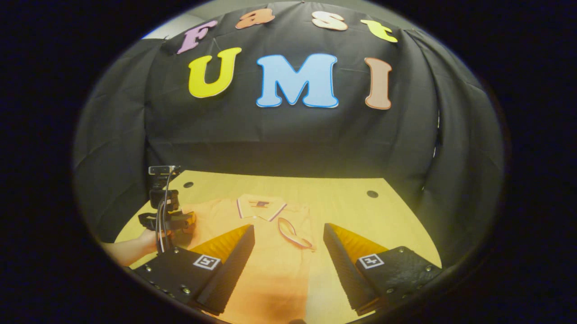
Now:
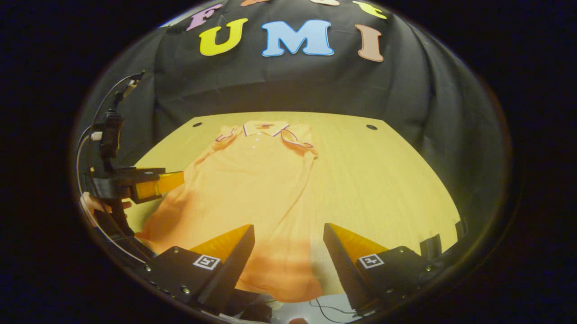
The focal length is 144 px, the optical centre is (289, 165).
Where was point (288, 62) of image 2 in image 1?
[285, 117]
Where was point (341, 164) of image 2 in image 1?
hidden
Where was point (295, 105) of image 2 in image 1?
[292, 169]
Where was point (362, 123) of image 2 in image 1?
[363, 189]
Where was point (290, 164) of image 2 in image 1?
[289, 261]
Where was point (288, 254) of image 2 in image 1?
out of view
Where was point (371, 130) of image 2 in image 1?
[371, 199]
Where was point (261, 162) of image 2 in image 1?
[260, 258]
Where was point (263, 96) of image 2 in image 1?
[257, 157]
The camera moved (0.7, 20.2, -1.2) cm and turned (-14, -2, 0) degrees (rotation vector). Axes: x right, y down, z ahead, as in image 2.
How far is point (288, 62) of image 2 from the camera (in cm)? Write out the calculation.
Match in image 1: (285, 117)
Lens distortion: too large to triangulate
Depth ≈ 52.9 cm
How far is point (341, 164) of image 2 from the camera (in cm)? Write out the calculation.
Match in image 1: hidden, so can't triangulate
Depth ≈ 35.7 cm
